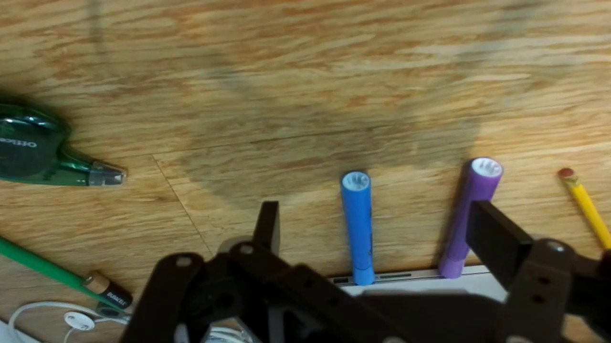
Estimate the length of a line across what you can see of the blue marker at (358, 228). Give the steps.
Real size ≈ 1.7 cm
Endpoints: (346, 228), (371, 228)
Size in the image = 371 - 346 = 25 px
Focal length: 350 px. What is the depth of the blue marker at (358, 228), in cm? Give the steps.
Distance = focal length · real size / size in the image = 350 · 1.7 / 25 = 23.8 cm
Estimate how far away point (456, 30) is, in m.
0.159
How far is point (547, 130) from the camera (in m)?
0.197
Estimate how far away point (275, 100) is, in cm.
18.5
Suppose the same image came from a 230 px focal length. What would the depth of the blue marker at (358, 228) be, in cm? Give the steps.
Distance = focal length · real size / size in the image = 230 · 1.7 / 25 = 15.6 cm
